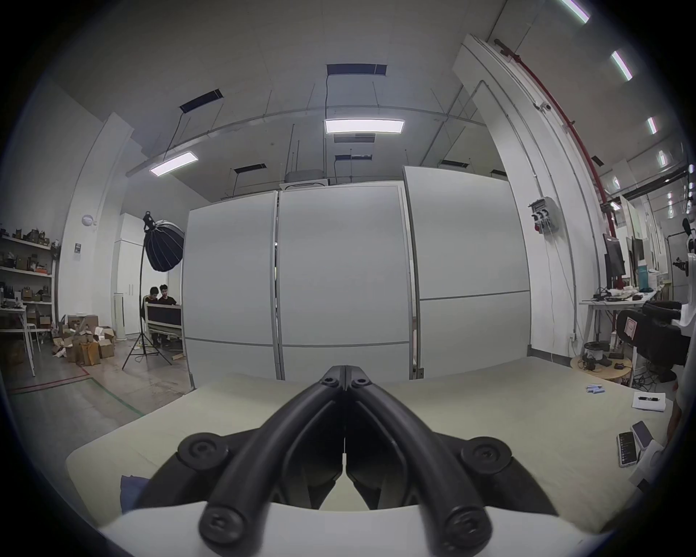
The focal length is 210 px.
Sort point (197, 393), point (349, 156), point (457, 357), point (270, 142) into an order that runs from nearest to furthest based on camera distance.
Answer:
1. point (197, 393)
2. point (457, 357)
3. point (270, 142)
4. point (349, 156)

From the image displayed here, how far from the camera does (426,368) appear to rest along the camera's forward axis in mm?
1349

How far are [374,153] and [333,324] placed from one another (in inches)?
253.94

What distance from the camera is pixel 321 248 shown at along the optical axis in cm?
147.1

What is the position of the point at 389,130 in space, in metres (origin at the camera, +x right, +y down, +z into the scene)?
(0.645, -2.320, 2.632)

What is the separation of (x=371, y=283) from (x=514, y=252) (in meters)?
1.343

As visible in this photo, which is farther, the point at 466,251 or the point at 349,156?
the point at 349,156

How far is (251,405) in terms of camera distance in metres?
0.718

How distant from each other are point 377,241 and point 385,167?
660.8cm

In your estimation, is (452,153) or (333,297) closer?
(333,297)

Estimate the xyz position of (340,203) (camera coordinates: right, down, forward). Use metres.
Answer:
(-0.058, -0.573, 1.497)

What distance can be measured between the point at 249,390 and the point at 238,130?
20.438 feet

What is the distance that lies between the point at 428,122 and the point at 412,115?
193.5 cm

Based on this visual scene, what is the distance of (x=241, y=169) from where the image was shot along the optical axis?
19.822 feet

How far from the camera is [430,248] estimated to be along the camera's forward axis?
143.2 centimetres

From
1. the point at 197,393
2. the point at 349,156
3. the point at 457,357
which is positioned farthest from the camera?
the point at 349,156

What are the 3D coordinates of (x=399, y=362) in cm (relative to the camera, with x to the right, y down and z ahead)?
(37.1, 59.9, 137.8)

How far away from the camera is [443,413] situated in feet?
2.057

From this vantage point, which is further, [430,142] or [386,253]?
[430,142]

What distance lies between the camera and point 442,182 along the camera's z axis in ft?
4.872

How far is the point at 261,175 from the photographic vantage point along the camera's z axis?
6620mm

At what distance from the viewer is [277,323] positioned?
1430 millimetres

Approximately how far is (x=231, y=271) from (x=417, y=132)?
615.7 centimetres
